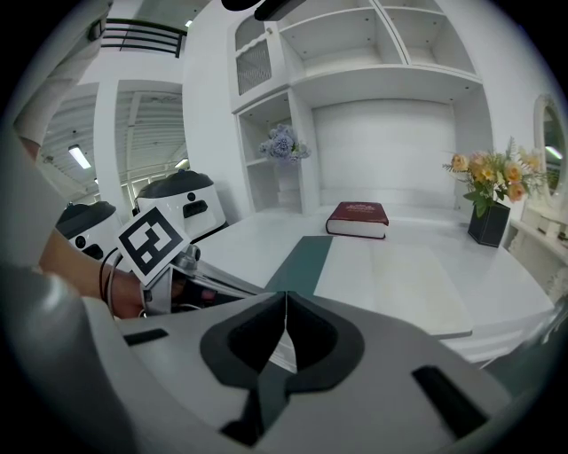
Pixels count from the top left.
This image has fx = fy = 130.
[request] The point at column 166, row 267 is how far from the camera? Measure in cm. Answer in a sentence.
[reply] Looking through the camera, the point at column 166, row 267 is about 9.5 centimetres away.
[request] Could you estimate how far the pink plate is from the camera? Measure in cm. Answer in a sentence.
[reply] No pink plate in view, so I can't say.
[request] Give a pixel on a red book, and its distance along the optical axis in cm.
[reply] column 358, row 218, 33.4 centimetres
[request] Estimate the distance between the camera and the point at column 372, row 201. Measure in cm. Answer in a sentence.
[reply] From the viewpoint of this photo, the point at column 372, row 201 is 58.6 centimetres away.
